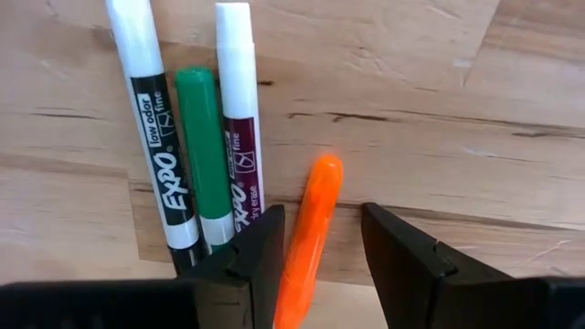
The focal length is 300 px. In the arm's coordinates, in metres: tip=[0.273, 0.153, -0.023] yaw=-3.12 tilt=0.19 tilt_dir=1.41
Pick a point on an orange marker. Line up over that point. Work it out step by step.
Orange marker: at (324, 185)
Going straight down, the gripper lands at: (326, 215)
Error right in the picture ≈ -0.002 m
Error up in the picture ≈ 0.017 m
Picture right, in the arm's axes = (cos(yaw), sin(yaw)) = (cos(-3.12), sin(-3.12)) = (-1.000, -0.022)
Picture up, in the arm's axes = (-sin(yaw), cos(yaw)) = (0.022, -1.000)
Move = error right · picture right + error up · picture up = -0.002 · (-1.000, -0.022) + 0.017 · (0.022, -1.000) = (0.002, -0.017) m
New position = tip + move = (0.273, 0.153) + (0.002, -0.017) = (0.275, 0.136) m
Distance to move = √(0.002² + (-0.017)²) = 0.017 m
Lined up before the move (within 0.02 m)? 0.017 < 0.02, so yes
